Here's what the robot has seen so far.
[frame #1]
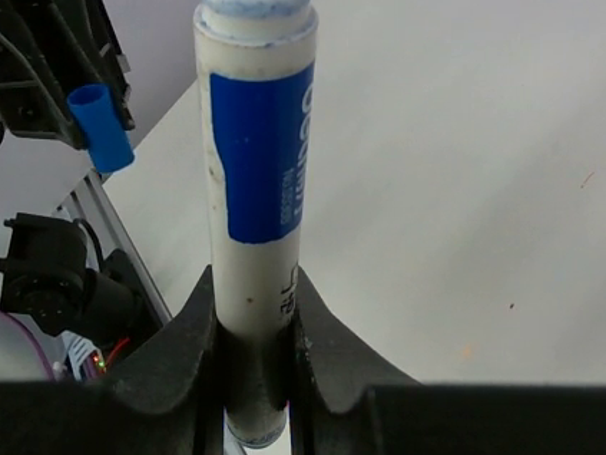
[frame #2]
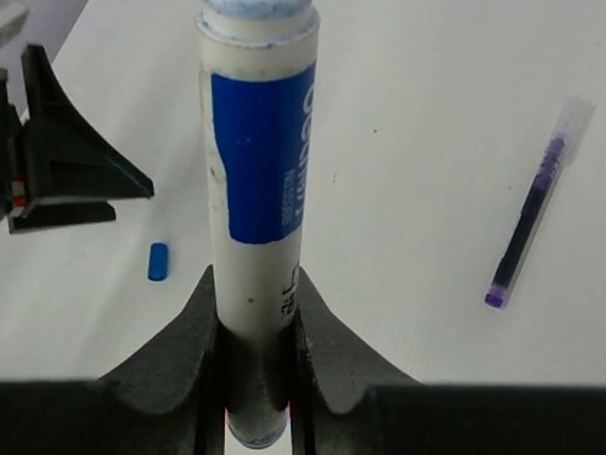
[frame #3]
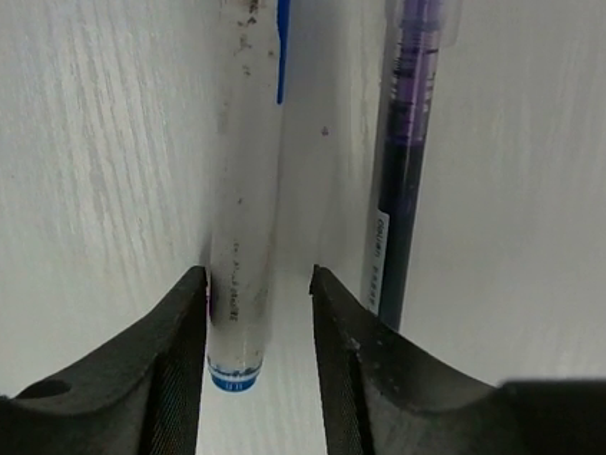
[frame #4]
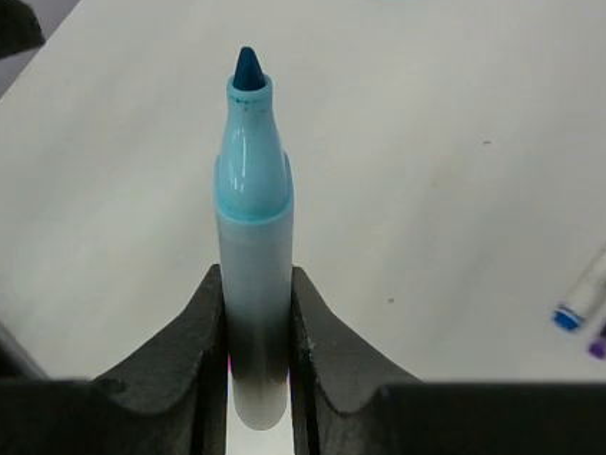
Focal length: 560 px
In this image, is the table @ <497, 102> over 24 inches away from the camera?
no
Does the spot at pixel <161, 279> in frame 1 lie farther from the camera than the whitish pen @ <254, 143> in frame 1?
yes
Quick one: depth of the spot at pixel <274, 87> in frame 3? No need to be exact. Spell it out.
five inches
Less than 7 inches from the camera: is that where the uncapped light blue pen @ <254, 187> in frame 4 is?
yes
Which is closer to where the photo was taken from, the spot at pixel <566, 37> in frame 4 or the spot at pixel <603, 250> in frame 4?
the spot at pixel <603, 250> in frame 4
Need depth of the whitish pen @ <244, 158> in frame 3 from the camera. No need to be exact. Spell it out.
five inches
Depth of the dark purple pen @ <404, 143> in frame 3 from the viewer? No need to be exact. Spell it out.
five inches
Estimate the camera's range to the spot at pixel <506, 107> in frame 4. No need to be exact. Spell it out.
seventeen inches
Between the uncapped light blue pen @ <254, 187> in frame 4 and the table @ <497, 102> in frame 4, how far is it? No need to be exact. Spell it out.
fifteen inches
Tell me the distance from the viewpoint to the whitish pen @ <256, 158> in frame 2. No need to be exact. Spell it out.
three inches
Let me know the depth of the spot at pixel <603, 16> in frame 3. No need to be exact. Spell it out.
five inches
